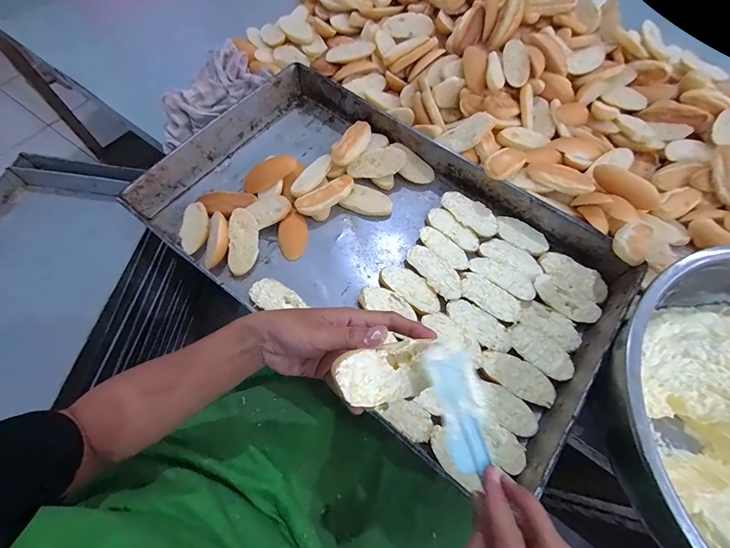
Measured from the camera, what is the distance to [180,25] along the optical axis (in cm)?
100.2

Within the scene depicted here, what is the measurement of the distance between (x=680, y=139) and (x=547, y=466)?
22.58 inches

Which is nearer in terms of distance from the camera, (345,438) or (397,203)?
(345,438)

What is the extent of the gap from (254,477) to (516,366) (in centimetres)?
32.3

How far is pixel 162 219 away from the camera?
0.528 meters

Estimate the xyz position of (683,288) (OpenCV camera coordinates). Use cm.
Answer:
(38.7, 1.8, 41.0)

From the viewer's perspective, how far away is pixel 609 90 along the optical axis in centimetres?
62.6

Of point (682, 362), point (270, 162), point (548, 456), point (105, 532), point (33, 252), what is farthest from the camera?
point (33, 252)

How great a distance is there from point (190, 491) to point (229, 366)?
135 millimetres

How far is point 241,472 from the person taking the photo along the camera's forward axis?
35.5 centimetres

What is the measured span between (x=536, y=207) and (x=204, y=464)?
51.4 centimetres

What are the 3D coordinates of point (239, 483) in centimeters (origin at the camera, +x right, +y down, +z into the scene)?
(-12.9, 21.6, 34.8)

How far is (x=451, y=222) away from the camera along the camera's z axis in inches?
19.80

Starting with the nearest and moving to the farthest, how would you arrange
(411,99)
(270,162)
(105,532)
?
(105,532)
(270,162)
(411,99)

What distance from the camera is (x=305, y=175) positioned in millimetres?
521

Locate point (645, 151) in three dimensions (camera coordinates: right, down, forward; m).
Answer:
(0.462, -0.201, 0.556)

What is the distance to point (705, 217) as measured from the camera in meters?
0.492

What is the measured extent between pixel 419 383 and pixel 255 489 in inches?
8.65

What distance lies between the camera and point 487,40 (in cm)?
61.1

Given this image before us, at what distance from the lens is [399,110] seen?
56.8 centimetres

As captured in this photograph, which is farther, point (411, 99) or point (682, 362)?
point (411, 99)

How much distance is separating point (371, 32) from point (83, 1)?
2.525 ft

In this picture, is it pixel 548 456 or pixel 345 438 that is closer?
pixel 548 456
